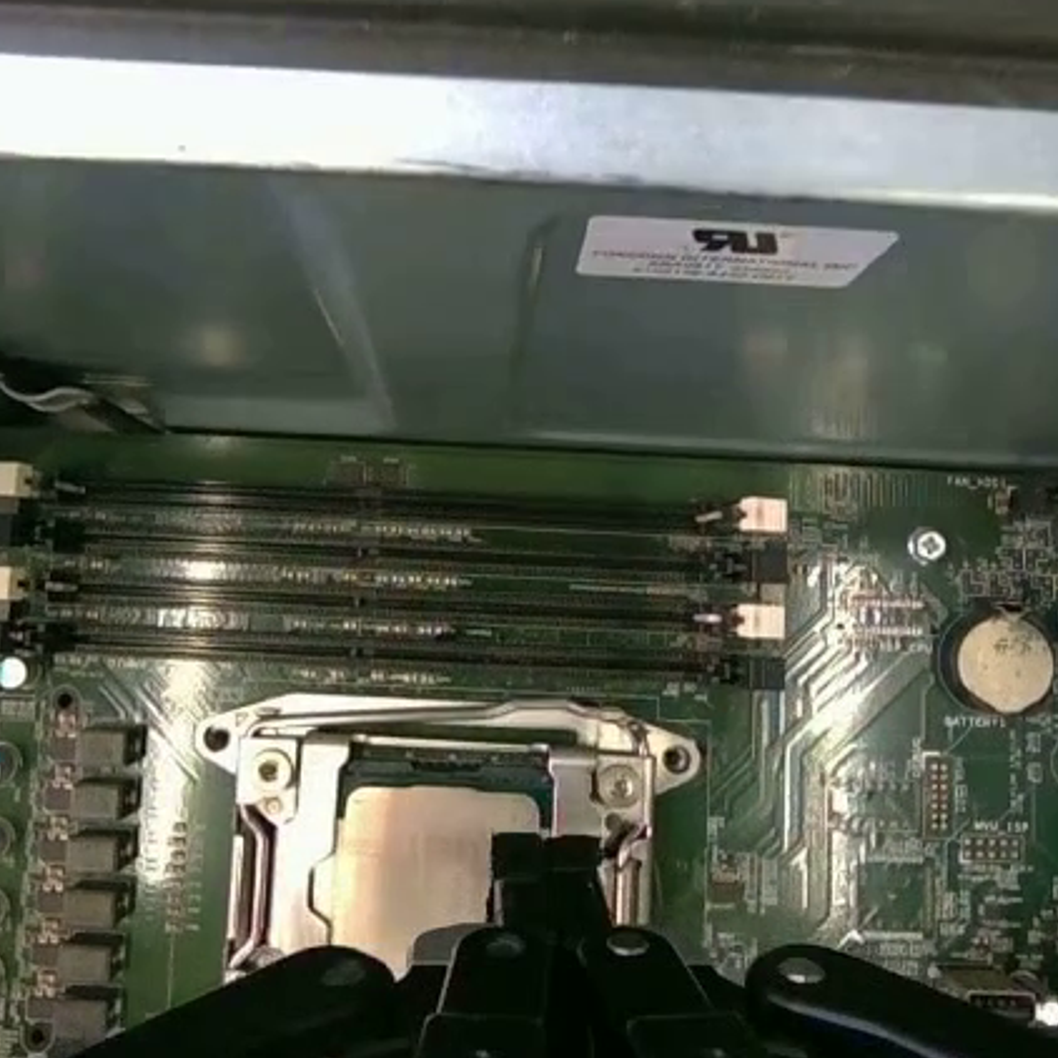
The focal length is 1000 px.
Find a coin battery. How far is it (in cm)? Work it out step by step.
Position in the image: (996, 655)
Edges: (938, 649), (1053, 673)
Span in pixels = sqrt((1053 - 938)^2 + (673 - 649)^2) = 117 px
True span ≈ 2.3 cm
Depth = focal length * true span / span in pixels = 1000 * 2.3 / 117 = 19.7 cm
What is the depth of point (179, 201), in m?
0.103
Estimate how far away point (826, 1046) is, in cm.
10.2
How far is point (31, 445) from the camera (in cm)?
20.9
